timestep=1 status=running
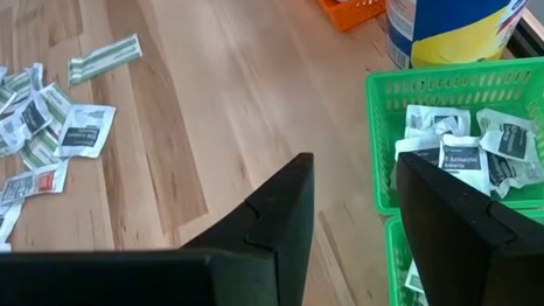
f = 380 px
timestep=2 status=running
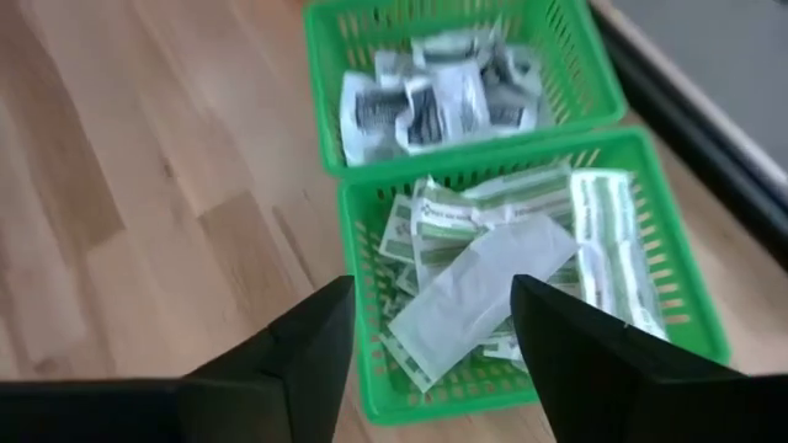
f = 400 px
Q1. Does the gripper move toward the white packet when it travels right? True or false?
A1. True

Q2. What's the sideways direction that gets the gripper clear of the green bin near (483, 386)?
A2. left

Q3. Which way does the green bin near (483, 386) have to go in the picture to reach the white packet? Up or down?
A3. up

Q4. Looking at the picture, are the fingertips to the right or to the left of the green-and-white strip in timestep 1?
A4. right

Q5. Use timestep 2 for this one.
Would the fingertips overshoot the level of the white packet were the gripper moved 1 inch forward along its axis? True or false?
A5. False

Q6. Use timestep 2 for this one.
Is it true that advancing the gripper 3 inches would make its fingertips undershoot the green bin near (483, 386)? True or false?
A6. False

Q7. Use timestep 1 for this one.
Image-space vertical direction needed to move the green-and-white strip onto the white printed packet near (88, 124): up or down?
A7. down

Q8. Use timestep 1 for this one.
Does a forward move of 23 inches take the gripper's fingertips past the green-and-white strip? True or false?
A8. True

